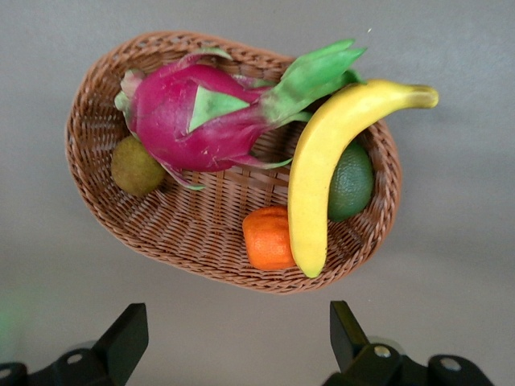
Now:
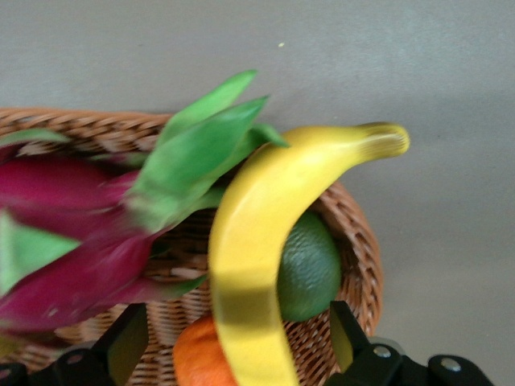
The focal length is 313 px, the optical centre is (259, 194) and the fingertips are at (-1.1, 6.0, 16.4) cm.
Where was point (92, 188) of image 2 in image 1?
[240, 90]
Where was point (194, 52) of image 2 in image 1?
[308, 23]
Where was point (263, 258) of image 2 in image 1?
[331, 151]
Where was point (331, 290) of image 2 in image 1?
[360, 204]
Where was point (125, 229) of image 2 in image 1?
[256, 116]
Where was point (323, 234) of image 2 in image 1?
[367, 162]
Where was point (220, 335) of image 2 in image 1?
[291, 194]
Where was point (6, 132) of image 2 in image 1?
[192, 48]
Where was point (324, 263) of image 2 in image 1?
[362, 180]
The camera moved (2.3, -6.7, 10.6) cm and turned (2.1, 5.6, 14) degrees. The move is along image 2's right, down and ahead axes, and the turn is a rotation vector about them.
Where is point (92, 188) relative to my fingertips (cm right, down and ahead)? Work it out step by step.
Same point in image 1: (240, 90)
Lens distortion: small
With the camera's turn undone = (240, 90) rotated by (-2.1, -5.6, -14) degrees = (186, 112)
Parallax in x = 186 − 92 = 94 px
Pixels from centre = 186 − 259 = -73 px
Depth = (focal length × move right − pixels from centre × move ahead) / parallax = (313 × 2.3 − (-73) × 10.6) / 94 = (719.9 − (-773.8)) / 94 = 1493.7 / 94 = 15.9 cm
Right of the camera = (x − centre x) × depth / focal length = (92 − 259) × 15.9 / 313 = -8.5 cm
Down from the camera = (y − centre y) × depth / focal length = (188 − 194) × 15.9 / 313 = -0.3 cm
Offset = (right, down, depth) − fingertips = (-8.5, -0.3, 15.9) − (-1.1, 6.0, 16.4) = (-7.4, -6.3, -0.5) cm
Between the fingers? no
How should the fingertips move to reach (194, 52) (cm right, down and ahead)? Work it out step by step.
Same point in image 1: (308, 23)
Lens distortion: small
With the camera's turn undone = (308, 23) rotated by (-2.1, -5.6, -14) degrees = (236, 35)
Parallax in x = 236 − 194 = 42 px
Pixels from centre = 236 − 259 = -23 px
Depth = (focal length × move right − pixels from centre × move ahead) / parallax = (313 × 2.3 − (-23) × 10.6) / 42 = (719.9 − (-243.8)) / 42 = 963.7 / 42 = 22.9 cm
Right of the camera = (x − centre x) × depth / focal length = (194 − 259) × 22.9 / 313 = -4.8 cm
Down from the camera = (y − centre y) × depth / focal length = (52 − 194) × 22.9 / 313 = -10.4 cm
Offset = (right, down, depth) − fingertips = (-4.8, -10.4, 22.9) − (-1.1, 6.0, 16.4) = (-3.7, -16.4, 6.5) cm
Between the fingers? no
